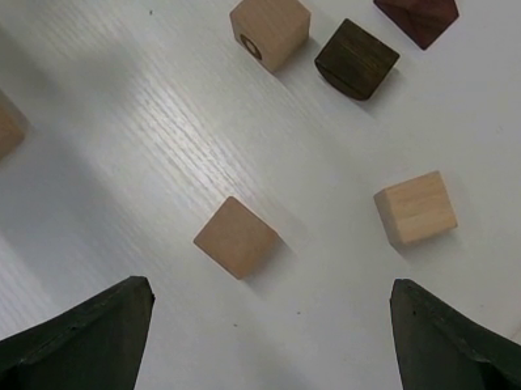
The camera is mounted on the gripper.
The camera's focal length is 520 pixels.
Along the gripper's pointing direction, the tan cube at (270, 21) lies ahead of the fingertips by 16.2 centimeters.
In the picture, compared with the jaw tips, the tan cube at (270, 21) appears higher.
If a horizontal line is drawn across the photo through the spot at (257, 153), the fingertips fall below it.
